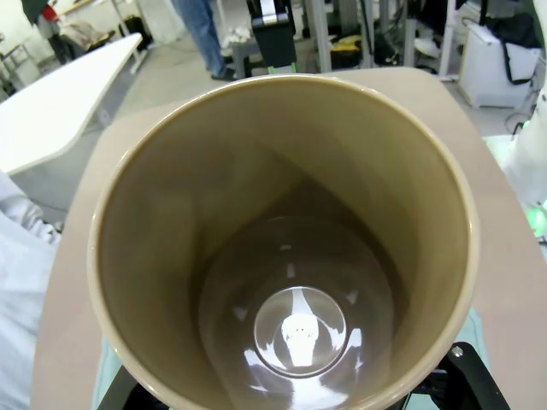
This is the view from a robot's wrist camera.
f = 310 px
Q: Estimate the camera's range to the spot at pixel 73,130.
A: 57.2 cm
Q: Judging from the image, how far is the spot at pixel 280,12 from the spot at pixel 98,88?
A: 68.6 cm
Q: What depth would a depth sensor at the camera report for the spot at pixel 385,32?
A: 193.7 cm
